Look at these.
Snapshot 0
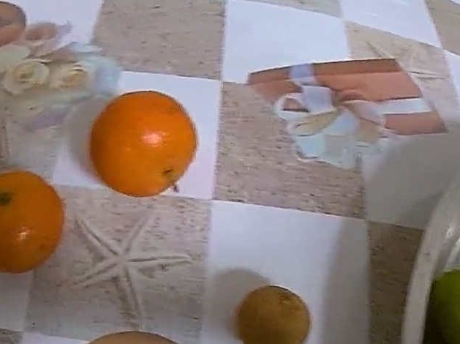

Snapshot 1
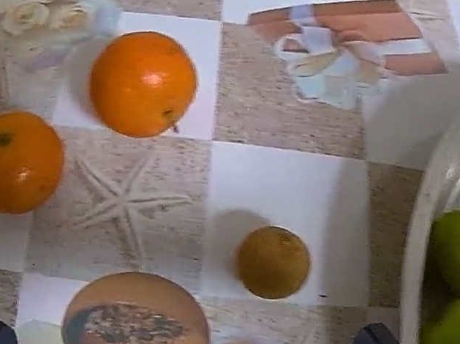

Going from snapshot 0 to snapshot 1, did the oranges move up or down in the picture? up
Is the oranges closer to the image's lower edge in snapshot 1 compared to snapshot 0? no
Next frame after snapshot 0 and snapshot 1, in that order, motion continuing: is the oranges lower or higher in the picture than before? higher
